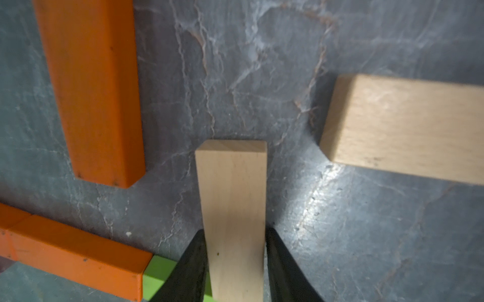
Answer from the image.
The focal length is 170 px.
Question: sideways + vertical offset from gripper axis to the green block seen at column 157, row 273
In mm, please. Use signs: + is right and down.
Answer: [-53, 29]

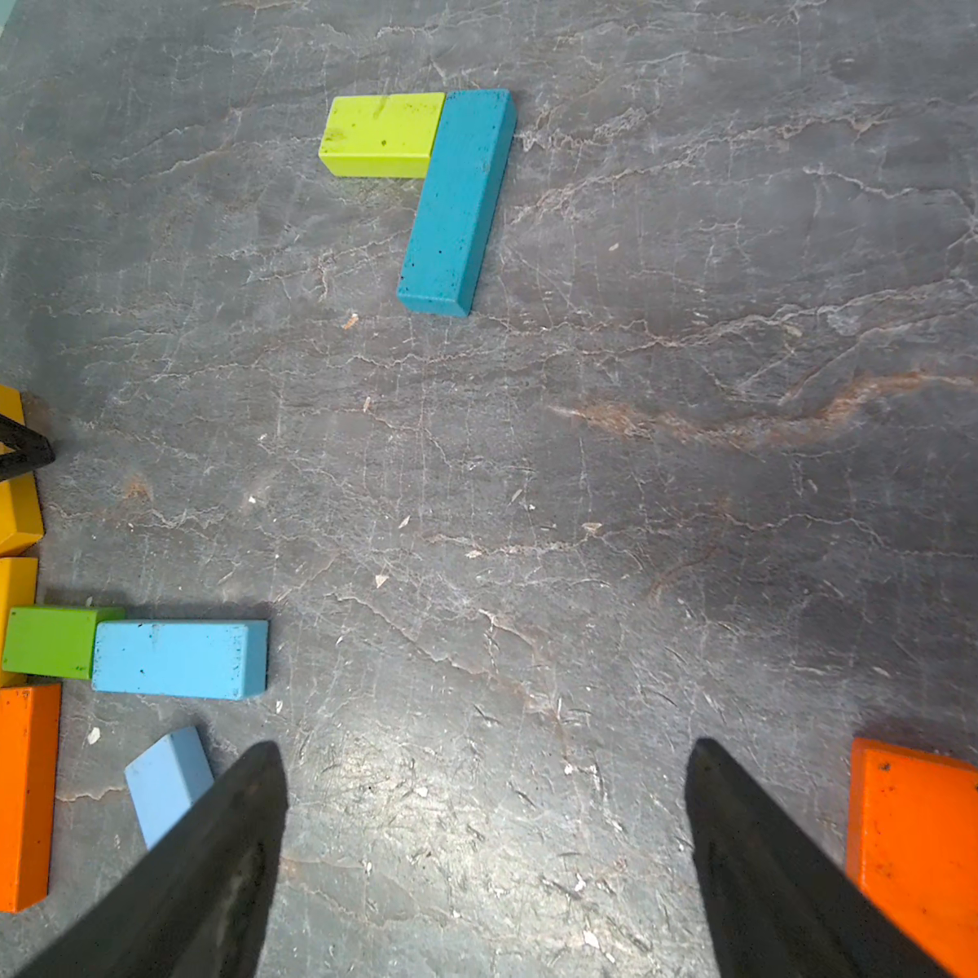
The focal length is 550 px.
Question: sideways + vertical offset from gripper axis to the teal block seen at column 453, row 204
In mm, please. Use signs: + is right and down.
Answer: [-16, -80]

